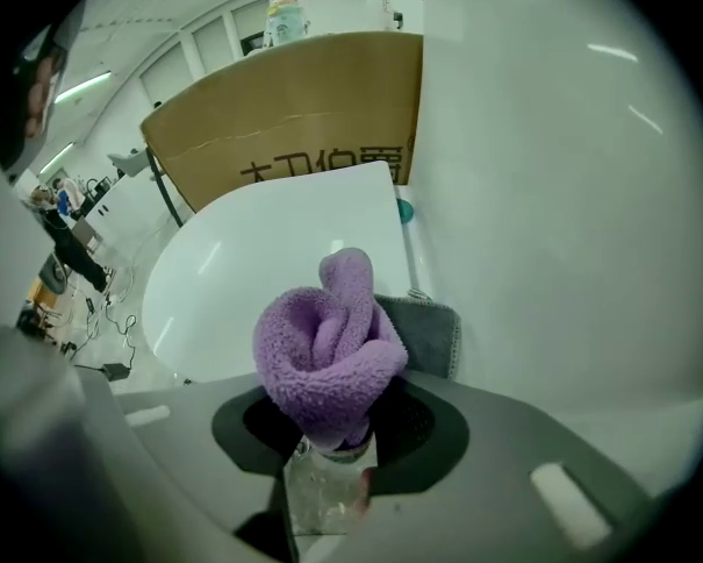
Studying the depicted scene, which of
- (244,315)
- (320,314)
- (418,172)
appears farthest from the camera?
(418,172)

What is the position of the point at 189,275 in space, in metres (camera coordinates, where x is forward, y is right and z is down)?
(0.229, -0.268, -0.010)

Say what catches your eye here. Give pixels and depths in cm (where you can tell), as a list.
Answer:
- toilet (273, 262): 22.3 cm
- bunched purple cloth (325, 342): 8.3 cm
- grey cloth (428, 333)

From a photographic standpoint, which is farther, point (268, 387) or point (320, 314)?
point (320, 314)

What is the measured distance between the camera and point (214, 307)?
0.20 meters

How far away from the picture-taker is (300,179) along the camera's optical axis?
300 millimetres

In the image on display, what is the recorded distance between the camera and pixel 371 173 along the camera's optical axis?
25.7cm

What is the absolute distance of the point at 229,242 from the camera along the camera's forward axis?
0.26 metres

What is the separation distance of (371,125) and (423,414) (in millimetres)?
369

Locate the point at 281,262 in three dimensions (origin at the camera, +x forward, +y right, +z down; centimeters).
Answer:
(22.0, -9.1, -2.5)

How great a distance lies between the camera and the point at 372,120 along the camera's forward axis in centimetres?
23.3

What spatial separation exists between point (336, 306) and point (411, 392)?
54 mm

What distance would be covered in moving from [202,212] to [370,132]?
0.37m

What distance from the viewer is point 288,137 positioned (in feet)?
0.84

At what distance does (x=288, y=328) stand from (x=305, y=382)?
2.4 centimetres

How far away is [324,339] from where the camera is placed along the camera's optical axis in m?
0.08

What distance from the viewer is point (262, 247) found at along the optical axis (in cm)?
24.0

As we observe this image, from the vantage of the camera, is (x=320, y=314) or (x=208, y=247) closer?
(x=320, y=314)
